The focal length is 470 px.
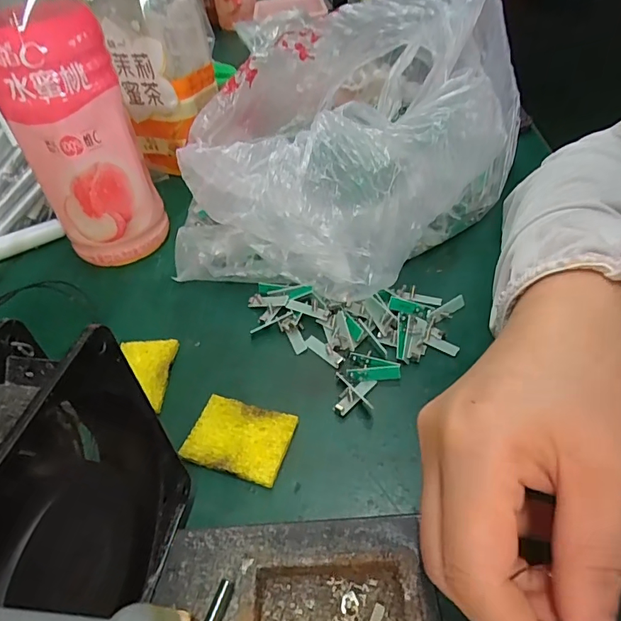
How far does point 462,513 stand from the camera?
0.477ft

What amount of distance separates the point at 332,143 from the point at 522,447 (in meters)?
0.207

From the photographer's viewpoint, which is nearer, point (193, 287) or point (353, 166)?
point (353, 166)

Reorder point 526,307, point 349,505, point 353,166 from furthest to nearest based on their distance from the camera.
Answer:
point 353,166 > point 349,505 > point 526,307

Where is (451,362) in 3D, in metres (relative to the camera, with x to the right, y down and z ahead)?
(0.087, 0.032, 0.290)

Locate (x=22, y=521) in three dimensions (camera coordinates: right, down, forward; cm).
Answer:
(-9.4, 6.9, 15.5)

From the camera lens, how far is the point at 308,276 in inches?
12.80

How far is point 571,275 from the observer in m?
0.193

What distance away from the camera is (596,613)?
139 mm

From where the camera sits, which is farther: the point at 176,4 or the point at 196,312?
the point at 176,4

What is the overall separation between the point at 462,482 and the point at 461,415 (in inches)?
0.81

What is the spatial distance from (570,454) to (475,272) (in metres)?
0.219

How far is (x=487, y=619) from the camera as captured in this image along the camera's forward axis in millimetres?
141

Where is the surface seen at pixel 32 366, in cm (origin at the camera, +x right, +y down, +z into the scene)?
(-9.6, 1.9, 16.3)

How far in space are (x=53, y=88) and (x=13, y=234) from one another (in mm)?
174

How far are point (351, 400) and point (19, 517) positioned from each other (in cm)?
17.0

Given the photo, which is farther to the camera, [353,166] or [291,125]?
[291,125]

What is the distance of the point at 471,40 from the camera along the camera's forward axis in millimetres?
422

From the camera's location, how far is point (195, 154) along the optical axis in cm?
30.5

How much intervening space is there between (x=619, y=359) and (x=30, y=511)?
8.06 inches

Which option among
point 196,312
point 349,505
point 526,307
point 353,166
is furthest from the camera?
point 196,312

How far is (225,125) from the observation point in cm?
34.3

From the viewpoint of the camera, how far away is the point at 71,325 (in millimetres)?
345
